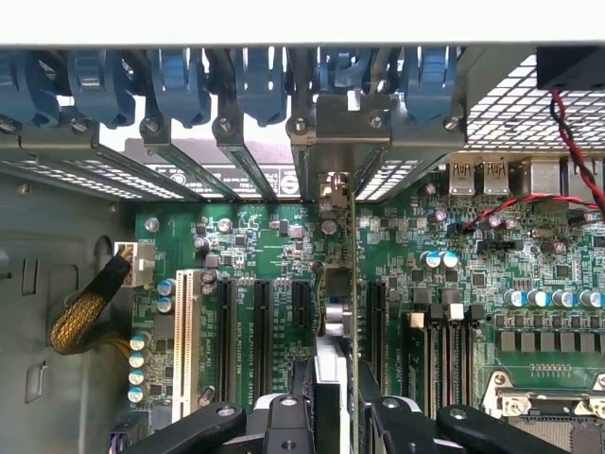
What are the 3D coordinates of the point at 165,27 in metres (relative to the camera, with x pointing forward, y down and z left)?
(0.061, -0.034, 0.022)

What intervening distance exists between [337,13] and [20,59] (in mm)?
79

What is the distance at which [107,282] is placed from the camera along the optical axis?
0.507 ft

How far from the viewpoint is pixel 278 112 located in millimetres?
94

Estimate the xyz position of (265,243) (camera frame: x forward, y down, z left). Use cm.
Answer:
(21.1, 0.7, 2.1)

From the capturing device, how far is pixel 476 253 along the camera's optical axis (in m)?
0.207

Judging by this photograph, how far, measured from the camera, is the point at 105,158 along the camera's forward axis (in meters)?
0.115

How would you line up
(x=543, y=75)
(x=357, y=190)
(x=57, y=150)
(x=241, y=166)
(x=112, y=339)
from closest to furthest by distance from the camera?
1. (x=543, y=75)
2. (x=57, y=150)
3. (x=241, y=166)
4. (x=357, y=190)
5. (x=112, y=339)

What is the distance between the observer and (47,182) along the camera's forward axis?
0.479 feet

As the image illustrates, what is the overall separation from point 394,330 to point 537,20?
17.1cm

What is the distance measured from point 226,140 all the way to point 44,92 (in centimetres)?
4.7

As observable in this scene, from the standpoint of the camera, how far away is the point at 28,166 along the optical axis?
123mm

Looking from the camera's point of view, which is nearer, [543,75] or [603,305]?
[543,75]

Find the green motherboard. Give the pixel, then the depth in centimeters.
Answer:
(455, 293), 20.4 centimeters

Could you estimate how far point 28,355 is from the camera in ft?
0.476

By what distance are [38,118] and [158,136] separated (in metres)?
0.030

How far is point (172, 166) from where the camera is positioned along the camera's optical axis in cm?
14.1

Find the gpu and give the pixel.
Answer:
(338, 317)

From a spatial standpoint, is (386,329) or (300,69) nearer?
(300,69)
